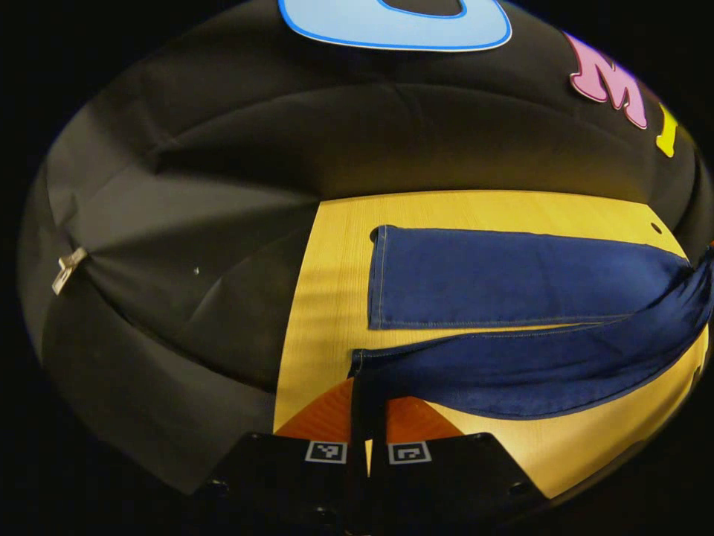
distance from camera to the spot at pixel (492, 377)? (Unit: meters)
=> 0.202 m
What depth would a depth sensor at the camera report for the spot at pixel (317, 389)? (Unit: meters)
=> 0.239 m
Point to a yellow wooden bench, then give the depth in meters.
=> (335, 246), 0.390 m
